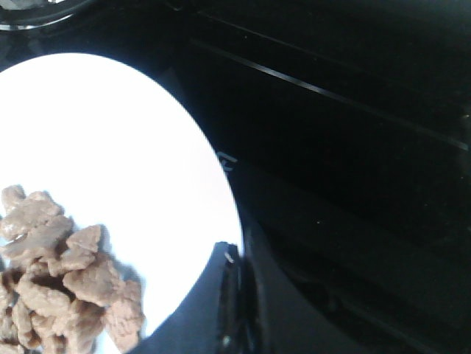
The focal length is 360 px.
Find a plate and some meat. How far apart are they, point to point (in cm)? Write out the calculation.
Plate: at (96, 136), depth: about 14.7 cm
Meat: at (97, 284), depth: about 14.2 cm
Difference in the image plane: about 5.8 cm
Depth difference = 14.7 - 14.2 = 0.5 cm
Total distance = sqrt(difference in the image plane^2 + depth difference^2) = sqrt(5.8^2 + 0.5^2) = 5.8 cm
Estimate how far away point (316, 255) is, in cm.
18.7
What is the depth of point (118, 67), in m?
0.126
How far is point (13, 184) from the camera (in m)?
0.173
